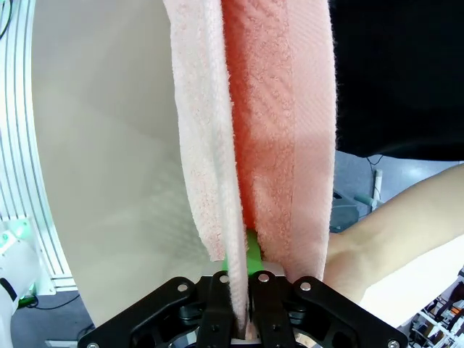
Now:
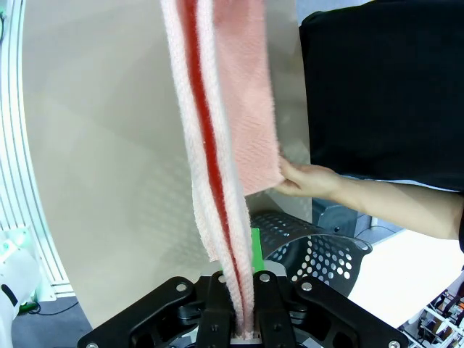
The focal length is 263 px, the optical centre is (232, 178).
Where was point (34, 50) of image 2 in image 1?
[45, 32]
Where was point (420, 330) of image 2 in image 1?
[411, 333]
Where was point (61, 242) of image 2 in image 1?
[65, 235]
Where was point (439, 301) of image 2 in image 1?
[432, 305]
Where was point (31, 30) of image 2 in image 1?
[43, 11]
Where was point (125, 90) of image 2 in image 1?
[141, 78]
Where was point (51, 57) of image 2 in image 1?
[63, 40]
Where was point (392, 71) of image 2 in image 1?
[415, 77]
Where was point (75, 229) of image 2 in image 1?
[81, 222]
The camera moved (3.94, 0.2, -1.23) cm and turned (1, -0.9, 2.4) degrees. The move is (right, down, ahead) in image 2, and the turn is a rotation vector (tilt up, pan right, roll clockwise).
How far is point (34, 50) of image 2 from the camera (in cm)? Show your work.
Same point in image 1: (45, 32)
Lens distortion: too large to triangulate
Depth: about 36.8 cm
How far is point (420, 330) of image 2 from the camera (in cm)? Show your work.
Same point in image 1: (411, 333)
Lens distortion: too large to triangulate
Depth: about 263.0 cm
